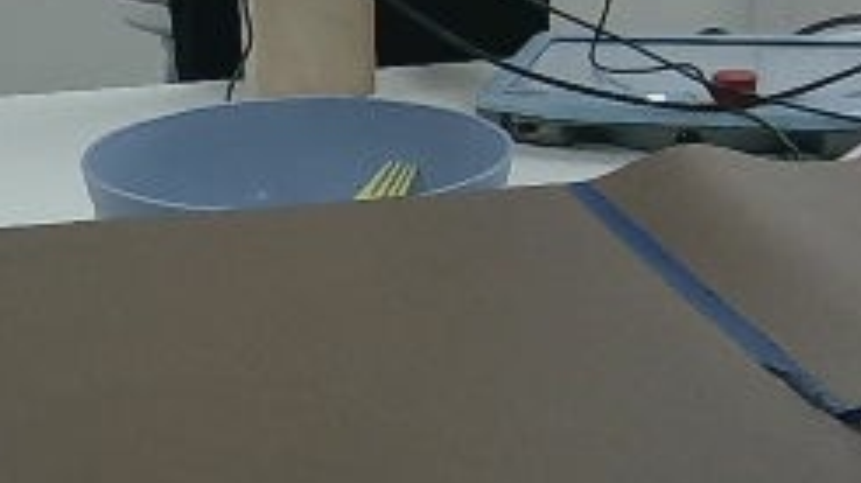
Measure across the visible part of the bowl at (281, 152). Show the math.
Physical span ≈ 19.7 cm
Edge pixels: (82, 166), (504, 135)
Span in pixels = √((504 - 82)² + (166 - 135)²) = 423 px
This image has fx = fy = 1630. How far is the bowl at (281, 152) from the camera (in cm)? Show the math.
Distance = focal length × physical span / span in pixels = 1630 × 19.7 / 423 = 75.9 cm
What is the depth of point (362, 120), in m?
0.822
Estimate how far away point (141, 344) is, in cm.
51.1
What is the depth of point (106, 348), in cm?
51.2
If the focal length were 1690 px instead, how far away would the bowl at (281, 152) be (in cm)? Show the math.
Distance = focal length × physical span / span in pixels = 1690 × 19.7 / 423 = 78.7 cm
